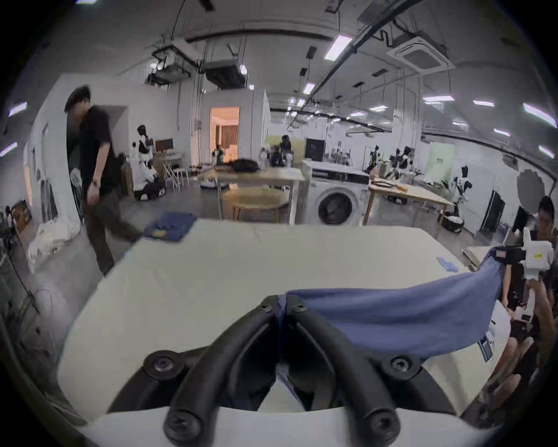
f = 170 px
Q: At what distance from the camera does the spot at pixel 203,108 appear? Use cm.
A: 476 cm
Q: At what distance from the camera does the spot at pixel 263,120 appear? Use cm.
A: 536 cm
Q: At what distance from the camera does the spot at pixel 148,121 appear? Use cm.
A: 321 cm
